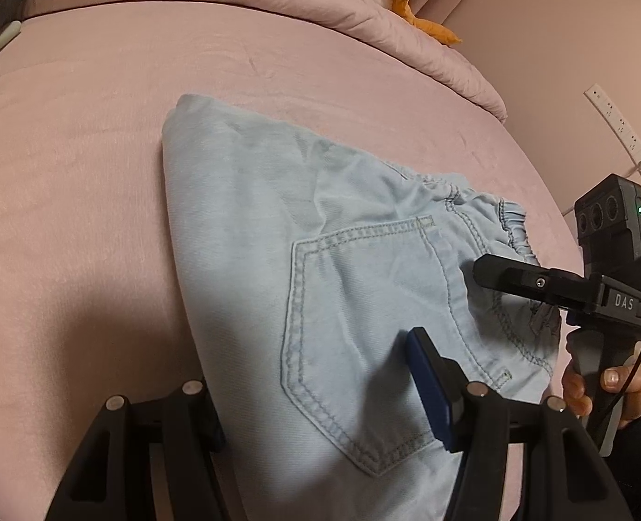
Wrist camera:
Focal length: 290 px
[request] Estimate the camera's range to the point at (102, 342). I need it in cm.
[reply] 8 centimetres.
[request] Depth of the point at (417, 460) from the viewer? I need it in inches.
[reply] 4 inches.
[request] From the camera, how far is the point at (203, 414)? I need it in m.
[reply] 0.07 metres.
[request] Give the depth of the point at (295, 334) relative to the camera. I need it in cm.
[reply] 9 centimetres.
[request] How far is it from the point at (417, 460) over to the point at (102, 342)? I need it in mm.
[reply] 132 millimetres.
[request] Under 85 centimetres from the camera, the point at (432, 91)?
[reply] Yes.
